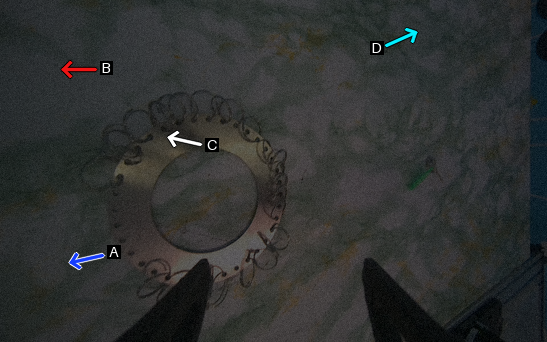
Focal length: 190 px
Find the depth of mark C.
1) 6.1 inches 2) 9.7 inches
1
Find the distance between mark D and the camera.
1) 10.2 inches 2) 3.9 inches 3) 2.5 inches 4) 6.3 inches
1
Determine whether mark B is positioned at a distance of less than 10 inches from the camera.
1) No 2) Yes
2
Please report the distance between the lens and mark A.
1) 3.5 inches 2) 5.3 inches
2
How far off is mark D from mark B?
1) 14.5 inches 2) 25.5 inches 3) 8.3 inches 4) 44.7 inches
1
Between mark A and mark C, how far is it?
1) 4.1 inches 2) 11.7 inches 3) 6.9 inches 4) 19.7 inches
1
